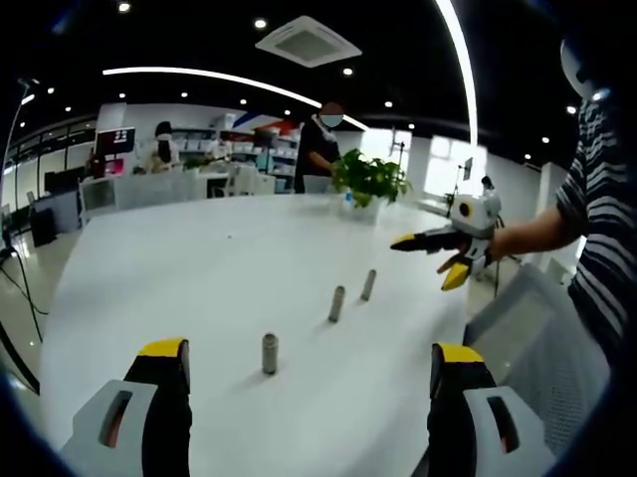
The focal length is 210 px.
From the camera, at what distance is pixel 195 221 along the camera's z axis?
0.665m

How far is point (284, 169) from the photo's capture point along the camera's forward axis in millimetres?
4914

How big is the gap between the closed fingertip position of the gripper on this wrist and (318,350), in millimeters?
145

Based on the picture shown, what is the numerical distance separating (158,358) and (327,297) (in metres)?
0.310

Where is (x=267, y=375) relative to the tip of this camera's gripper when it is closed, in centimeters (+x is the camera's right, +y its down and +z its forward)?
(-5.7, 8.2, 7.9)

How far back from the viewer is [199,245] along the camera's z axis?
476mm

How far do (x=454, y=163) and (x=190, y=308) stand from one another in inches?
206.32

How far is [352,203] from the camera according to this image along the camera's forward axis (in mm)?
953

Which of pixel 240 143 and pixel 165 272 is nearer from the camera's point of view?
pixel 165 272

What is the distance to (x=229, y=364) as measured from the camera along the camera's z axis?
19.8cm

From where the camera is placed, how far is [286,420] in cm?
14.5

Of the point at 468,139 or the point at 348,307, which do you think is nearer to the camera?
the point at 348,307

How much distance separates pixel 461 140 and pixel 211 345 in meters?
5.472

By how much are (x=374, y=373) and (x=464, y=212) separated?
0.281 meters

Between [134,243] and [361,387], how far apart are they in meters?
0.608

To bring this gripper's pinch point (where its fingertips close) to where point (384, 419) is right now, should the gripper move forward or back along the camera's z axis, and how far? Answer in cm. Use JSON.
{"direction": "forward", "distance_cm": 3.5}

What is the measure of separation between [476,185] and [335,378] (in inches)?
195.79

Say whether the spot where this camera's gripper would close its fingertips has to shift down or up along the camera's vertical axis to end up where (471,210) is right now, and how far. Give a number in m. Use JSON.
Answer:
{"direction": "up", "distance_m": 0.117}

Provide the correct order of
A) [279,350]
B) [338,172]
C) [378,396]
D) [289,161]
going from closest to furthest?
[378,396] < [279,350] < [338,172] < [289,161]

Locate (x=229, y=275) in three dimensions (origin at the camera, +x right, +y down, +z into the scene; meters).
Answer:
(-0.165, 0.056, 0.376)

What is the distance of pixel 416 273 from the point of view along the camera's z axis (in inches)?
19.23

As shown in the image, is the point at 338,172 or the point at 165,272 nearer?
the point at 165,272

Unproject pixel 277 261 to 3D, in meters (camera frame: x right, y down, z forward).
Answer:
(-0.086, 0.034, 0.460)

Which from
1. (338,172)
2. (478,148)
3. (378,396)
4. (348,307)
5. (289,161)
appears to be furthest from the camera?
(289,161)

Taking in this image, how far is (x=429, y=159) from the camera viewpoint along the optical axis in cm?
414.9

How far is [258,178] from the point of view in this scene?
292.2cm

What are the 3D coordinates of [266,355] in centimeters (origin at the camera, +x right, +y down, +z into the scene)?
(-5.1, 11.2, 19.1)
